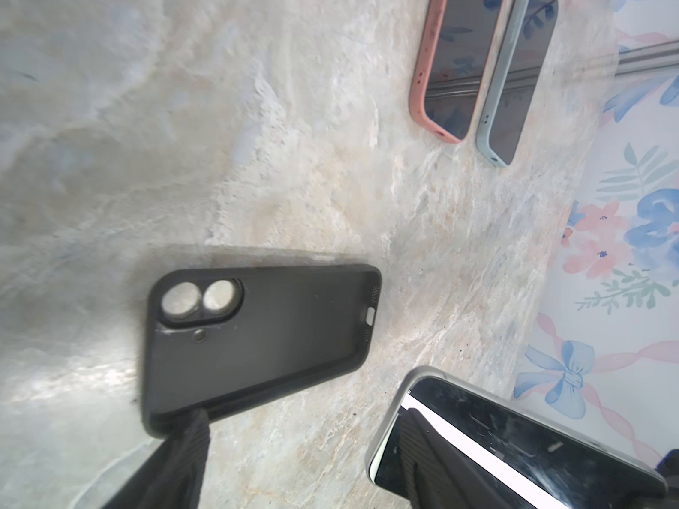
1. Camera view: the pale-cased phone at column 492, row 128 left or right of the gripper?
Right
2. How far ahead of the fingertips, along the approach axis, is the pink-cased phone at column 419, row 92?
14.9 centimeters
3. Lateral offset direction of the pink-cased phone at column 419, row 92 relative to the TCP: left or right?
Right
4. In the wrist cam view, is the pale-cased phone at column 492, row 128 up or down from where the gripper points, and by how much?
7.0 centimeters up
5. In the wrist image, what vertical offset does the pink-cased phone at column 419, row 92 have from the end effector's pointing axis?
9.4 centimeters up
